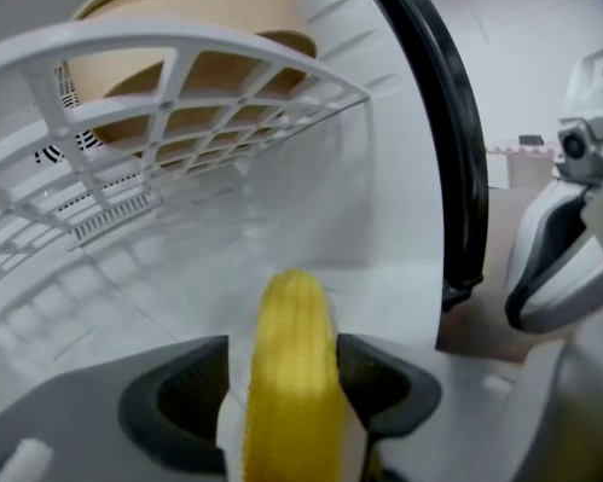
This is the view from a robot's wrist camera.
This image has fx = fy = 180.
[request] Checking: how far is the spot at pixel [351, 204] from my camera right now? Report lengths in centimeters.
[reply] 18.5 centimeters
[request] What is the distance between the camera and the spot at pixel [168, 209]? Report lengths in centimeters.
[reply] 16.1 centimeters
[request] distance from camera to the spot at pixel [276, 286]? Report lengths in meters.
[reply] 0.113 meters
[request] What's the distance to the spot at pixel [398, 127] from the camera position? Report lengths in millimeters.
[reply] 128 millimeters
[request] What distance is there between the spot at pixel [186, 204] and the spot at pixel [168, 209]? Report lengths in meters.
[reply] 0.021 meters
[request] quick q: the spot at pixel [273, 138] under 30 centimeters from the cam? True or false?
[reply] True
